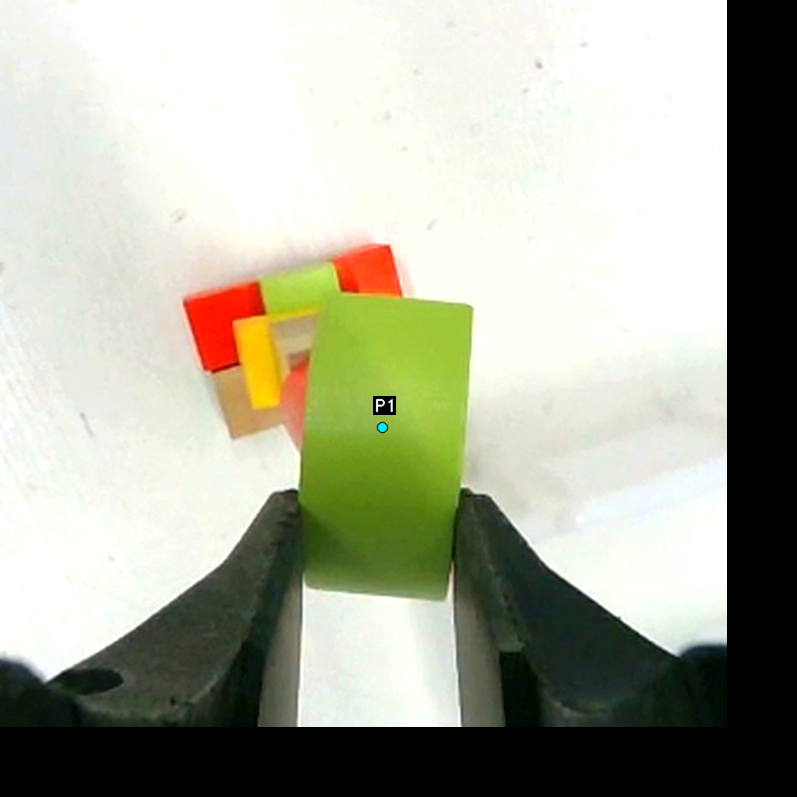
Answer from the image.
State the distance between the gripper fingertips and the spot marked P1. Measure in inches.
0.6 in
